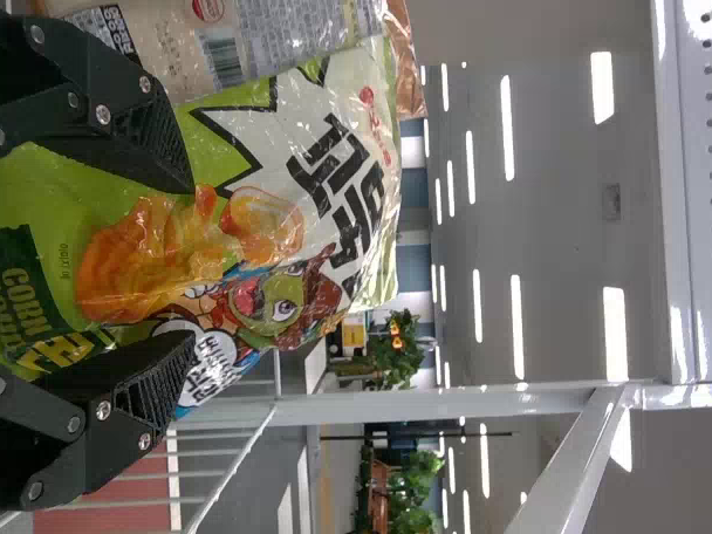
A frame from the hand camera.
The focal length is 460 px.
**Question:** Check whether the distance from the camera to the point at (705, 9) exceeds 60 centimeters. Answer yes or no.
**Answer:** no

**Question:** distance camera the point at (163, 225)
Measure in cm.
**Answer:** The depth is 16.1 centimeters.

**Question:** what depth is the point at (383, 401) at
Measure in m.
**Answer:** Maybe 0.285 meters.

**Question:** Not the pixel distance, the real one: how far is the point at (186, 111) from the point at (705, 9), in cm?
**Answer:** Best guess: 31.5 centimeters.

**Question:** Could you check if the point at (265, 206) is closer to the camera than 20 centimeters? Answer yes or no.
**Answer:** yes

